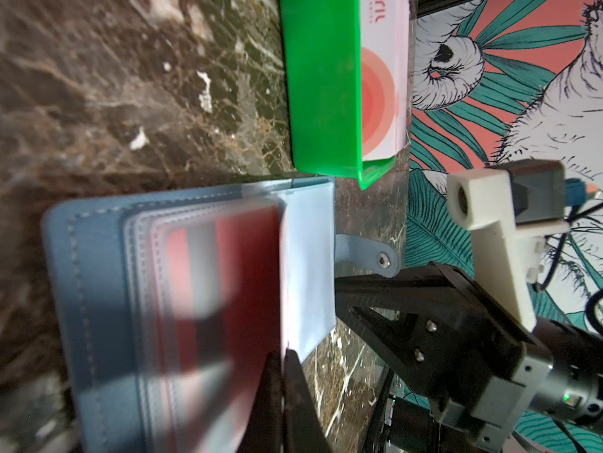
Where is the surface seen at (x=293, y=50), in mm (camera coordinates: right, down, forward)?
(-4, -79, 120)

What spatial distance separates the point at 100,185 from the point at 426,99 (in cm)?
73.3

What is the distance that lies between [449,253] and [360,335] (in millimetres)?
555

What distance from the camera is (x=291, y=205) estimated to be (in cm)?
12.5

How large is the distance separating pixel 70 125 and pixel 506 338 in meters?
0.188

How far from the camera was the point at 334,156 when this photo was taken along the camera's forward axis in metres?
0.120

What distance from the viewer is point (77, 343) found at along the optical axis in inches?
2.08

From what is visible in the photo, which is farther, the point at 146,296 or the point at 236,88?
the point at 236,88

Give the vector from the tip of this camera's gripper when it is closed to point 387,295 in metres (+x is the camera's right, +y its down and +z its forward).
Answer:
(0.061, -0.008, 0.068)

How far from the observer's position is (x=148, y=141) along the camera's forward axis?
0.222 ft

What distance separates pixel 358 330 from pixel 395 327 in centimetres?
2.7

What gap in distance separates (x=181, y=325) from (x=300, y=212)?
3.01 inches

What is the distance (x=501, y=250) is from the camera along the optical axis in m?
0.144

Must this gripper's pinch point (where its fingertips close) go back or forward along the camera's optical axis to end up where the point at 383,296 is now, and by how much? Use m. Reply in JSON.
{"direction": "forward", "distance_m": 0.069}

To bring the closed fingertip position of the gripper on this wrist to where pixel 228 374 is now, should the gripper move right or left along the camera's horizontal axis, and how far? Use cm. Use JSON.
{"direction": "left", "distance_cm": 1.8}

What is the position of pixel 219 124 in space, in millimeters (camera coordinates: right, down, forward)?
(-31, -35, 91)

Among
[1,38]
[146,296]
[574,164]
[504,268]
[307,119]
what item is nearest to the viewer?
[1,38]

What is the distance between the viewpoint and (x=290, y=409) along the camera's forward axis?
0.068m

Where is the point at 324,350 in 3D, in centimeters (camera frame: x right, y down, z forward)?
(1.6, 8.7, 19.7)

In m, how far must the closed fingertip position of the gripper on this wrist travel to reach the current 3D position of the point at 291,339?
0.034

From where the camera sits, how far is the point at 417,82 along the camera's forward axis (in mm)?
643

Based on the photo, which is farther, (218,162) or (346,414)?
(346,414)

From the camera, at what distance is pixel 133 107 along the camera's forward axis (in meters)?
0.063

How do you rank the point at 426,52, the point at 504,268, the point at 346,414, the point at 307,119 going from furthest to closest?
the point at 426,52 > the point at 346,414 > the point at 504,268 > the point at 307,119

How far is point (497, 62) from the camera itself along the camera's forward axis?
0.570m

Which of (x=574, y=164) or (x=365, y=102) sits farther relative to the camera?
(x=574, y=164)

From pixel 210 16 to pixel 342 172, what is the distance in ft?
0.253
